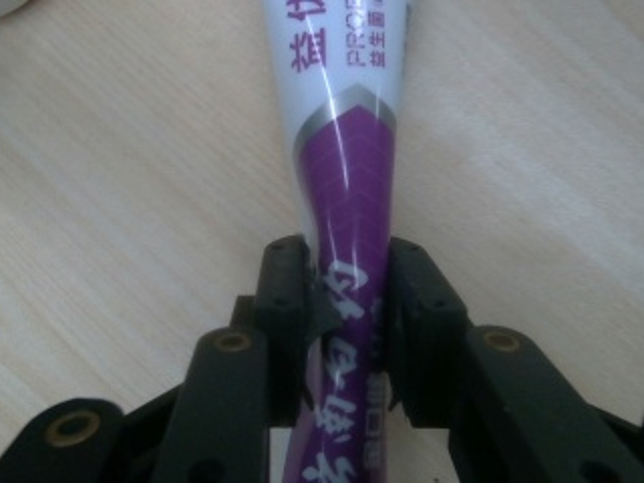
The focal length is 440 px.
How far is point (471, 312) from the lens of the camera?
0.406 ft

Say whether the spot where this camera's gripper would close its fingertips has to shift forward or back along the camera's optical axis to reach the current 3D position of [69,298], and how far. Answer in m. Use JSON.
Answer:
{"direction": "forward", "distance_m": 0.026}

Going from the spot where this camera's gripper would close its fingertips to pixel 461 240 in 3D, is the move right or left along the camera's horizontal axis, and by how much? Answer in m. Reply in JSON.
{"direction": "right", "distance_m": 0.035}

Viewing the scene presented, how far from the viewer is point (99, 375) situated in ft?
0.456

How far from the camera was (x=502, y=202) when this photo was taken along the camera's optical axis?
12.0 cm

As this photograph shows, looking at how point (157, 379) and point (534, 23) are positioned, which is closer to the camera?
point (534, 23)

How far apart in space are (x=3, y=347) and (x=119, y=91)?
0.095 metres

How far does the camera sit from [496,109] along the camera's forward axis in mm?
119

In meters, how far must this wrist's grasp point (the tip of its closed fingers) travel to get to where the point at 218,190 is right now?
0.044

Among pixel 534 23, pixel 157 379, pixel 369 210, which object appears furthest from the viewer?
pixel 157 379

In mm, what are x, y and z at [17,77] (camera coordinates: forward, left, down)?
(135, 98, -53)

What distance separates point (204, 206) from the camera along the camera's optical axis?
130 mm

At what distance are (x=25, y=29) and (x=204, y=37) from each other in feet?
0.198

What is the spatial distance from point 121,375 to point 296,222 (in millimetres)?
76

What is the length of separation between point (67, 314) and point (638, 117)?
0.175 metres

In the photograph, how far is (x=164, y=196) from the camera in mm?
132

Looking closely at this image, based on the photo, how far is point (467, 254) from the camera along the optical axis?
0.402ft

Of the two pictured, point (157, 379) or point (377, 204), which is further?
point (157, 379)

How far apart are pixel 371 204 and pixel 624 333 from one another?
0.284 ft

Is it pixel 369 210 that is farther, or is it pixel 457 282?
pixel 457 282

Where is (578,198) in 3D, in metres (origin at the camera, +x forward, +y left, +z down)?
(0.118, -0.067, -0.011)

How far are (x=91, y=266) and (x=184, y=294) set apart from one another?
1.28 inches

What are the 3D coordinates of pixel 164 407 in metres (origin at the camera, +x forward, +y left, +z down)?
(0.065, 0.024, 0.025)

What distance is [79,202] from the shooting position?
5.32 inches

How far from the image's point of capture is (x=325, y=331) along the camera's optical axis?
3.15 inches

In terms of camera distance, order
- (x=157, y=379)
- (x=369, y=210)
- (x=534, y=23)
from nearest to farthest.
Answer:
1. (x=369, y=210)
2. (x=534, y=23)
3. (x=157, y=379)

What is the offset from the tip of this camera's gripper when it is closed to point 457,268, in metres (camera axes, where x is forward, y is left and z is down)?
(0.010, -0.035, 0.001)
